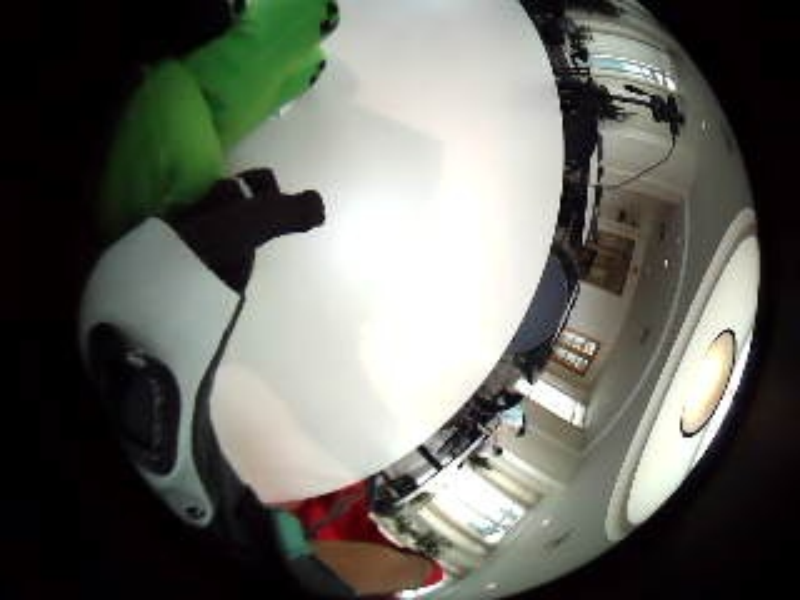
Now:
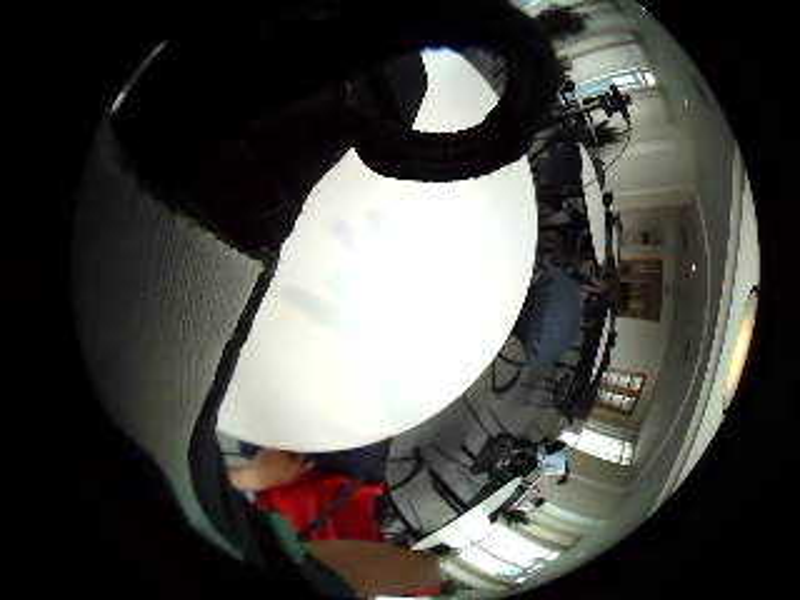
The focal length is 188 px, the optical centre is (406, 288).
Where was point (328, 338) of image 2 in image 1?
[317, 445]
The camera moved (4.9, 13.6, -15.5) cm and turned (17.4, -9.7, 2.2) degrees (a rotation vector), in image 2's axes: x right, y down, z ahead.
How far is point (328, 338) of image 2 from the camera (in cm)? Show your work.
Same point in image 1: (317, 445)
Lens distortion: too large to triangulate
Estimated depth ≈ 26.2 cm
